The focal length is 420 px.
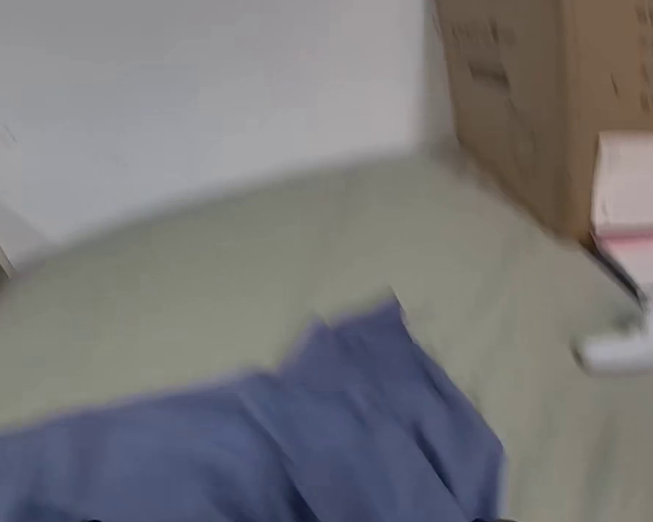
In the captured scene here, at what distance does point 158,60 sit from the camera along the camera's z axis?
983 millimetres

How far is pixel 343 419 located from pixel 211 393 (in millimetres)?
158

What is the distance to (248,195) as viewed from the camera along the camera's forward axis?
3.527 feet

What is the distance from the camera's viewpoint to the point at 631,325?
416mm

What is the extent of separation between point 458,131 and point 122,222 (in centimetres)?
100.6

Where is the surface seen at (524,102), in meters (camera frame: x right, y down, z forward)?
(0.331, -0.276, 0.637)

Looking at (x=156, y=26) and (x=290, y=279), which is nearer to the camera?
(x=290, y=279)

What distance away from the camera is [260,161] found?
44.67 inches

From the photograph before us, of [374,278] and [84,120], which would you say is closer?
[374,278]

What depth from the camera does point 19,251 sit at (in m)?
1.216

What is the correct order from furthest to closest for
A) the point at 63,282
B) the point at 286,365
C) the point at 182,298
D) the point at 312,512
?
the point at 63,282 > the point at 182,298 > the point at 286,365 > the point at 312,512

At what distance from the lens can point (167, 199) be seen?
1171 millimetres

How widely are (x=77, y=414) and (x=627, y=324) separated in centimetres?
69.9

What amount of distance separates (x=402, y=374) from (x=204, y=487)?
0.223 meters

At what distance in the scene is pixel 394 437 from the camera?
1.125 feet

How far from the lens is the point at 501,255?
1.939 feet

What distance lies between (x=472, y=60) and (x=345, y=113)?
14.57 inches

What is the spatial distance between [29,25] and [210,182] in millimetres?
728

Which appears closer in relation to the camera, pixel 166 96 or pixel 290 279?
pixel 290 279

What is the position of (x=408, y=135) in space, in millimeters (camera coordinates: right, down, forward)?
(225, -346, 1116)

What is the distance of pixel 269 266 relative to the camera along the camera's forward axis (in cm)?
69.5

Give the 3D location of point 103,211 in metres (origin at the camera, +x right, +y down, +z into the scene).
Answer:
(-0.674, -0.176, 1.172)

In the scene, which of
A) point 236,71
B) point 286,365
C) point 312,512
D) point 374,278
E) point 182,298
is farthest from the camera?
point 236,71
